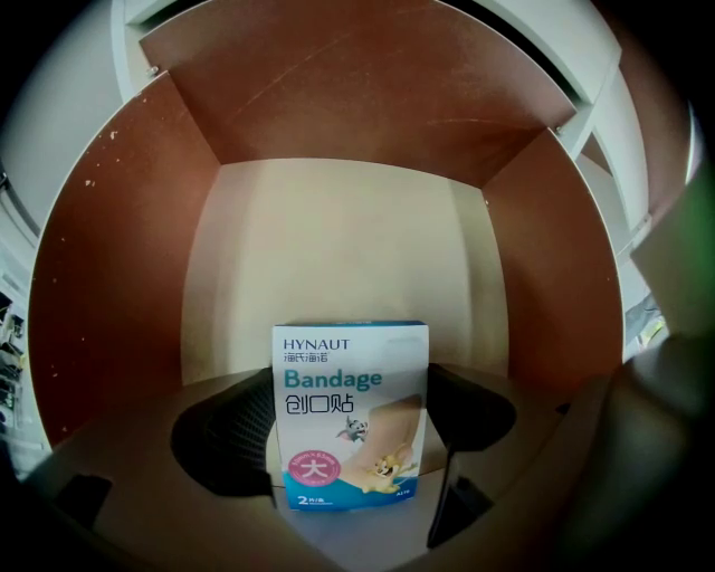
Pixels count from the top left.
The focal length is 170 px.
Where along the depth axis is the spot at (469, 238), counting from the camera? About 5.1 inches
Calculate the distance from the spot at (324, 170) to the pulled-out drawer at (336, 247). About 2.8 inches
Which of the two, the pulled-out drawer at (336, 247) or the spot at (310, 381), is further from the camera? The pulled-out drawer at (336, 247)
